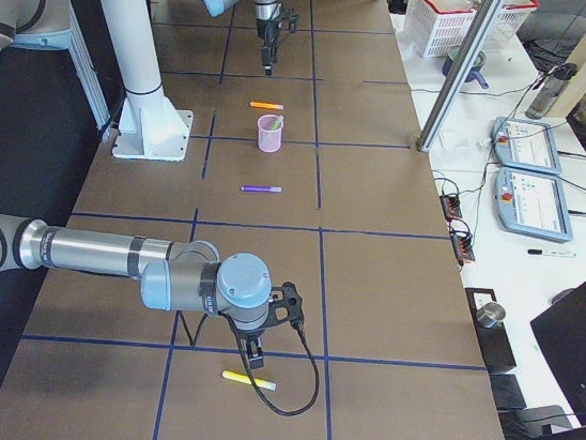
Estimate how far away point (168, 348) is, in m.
1.023
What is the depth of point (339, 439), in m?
0.903
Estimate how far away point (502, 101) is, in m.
1.783
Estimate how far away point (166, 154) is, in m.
1.414
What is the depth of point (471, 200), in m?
1.444
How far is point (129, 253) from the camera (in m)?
0.713
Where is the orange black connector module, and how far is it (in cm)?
(450, 203), 138.6 cm
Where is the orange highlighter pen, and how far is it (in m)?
(258, 104), 1.587 m
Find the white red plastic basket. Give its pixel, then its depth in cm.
(437, 20), 181.2 cm
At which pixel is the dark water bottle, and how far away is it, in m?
(559, 74), 1.572 m
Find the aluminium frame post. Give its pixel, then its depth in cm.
(449, 100), 124.6 cm
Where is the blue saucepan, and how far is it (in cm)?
(476, 75), 176.4 cm
